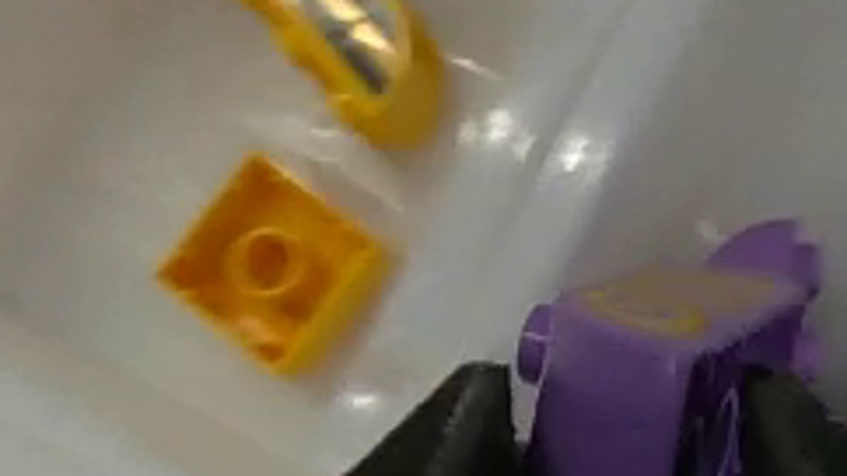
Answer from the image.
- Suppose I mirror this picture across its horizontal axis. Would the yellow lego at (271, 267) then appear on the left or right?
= left
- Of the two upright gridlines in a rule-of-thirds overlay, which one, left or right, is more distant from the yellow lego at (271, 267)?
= right
